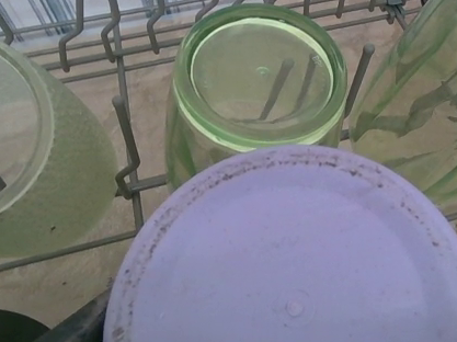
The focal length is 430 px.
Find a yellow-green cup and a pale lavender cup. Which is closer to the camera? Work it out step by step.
Yellow-green cup: pixel (258, 86), depth: about 15.3 cm
Pale lavender cup: pixel (296, 291), depth: about 7.0 cm
Depths: 7.0 < 15.3
Closer to the camera: pale lavender cup
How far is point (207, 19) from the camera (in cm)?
15.8
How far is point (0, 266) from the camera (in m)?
0.232
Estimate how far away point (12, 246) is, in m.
0.138
